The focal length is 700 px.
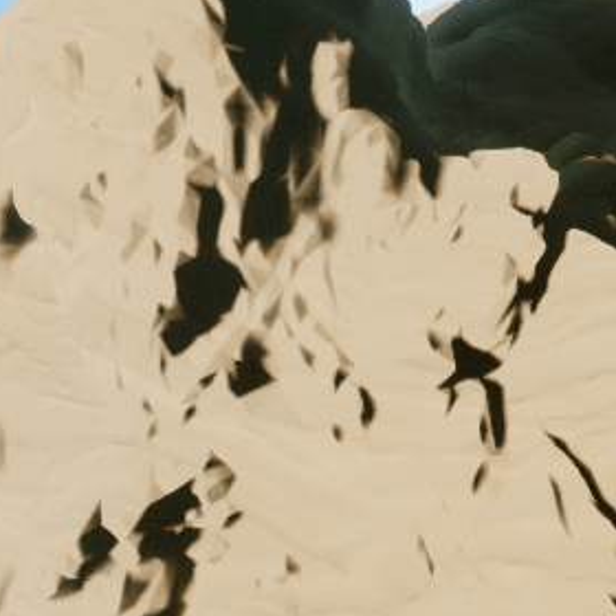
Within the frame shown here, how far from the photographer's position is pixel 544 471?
17.0 metres

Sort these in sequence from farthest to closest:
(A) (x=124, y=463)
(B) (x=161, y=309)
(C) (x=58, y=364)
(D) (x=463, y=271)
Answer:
(C) (x=58, y=364) > (A) (x=124, y=463) > (B) (x=161, y=309) > (D) (x=463, y=271)

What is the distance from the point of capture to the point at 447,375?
18.9 metres

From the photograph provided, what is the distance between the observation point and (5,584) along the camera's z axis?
83.3 ft

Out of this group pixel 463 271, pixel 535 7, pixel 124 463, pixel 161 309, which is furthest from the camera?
pixel 535 7

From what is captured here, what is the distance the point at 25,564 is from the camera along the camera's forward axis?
78.7ft

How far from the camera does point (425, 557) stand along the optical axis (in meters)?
18.6

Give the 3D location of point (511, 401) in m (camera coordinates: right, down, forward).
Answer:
(5.37, 2.33, 18.66)

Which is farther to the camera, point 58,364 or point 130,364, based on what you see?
point 58,364

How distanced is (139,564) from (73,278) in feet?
27.9

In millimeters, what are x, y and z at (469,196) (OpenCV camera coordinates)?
(4794, -3307, 20171)

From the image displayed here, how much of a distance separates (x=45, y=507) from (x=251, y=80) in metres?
14.0

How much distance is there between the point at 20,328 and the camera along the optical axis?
27422mm

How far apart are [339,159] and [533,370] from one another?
816 centimetres

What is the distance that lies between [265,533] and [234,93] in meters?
12.5

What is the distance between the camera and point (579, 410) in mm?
17186

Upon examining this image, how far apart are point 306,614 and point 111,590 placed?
5.92m

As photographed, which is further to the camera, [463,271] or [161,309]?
[161,309]

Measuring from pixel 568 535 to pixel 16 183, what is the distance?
62.1ft

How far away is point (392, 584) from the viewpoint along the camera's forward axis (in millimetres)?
19163

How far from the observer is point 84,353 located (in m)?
24.6

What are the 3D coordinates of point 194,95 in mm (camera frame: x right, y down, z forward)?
(-3139, -6004, 19529)

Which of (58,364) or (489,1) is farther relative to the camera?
(489,1)
